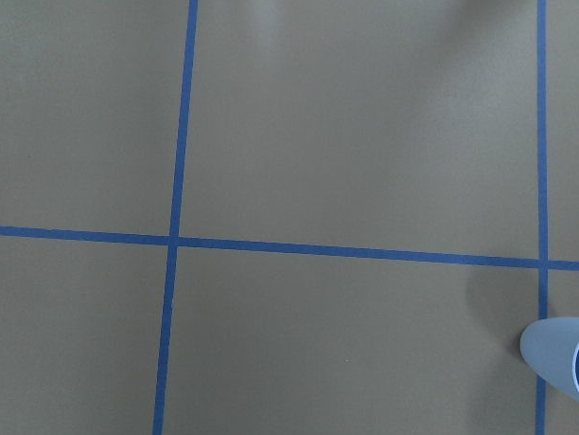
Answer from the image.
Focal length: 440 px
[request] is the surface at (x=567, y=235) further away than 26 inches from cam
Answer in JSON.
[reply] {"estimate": false}
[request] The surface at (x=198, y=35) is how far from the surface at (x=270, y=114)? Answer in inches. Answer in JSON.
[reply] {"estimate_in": 5}
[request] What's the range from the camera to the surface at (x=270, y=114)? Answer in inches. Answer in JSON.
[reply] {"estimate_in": 19}
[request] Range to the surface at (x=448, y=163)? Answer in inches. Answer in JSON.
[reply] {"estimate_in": 19}
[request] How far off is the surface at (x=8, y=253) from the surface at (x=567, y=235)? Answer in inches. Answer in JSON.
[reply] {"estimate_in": 24}
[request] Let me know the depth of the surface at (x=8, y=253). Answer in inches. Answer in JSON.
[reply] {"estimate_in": 18}
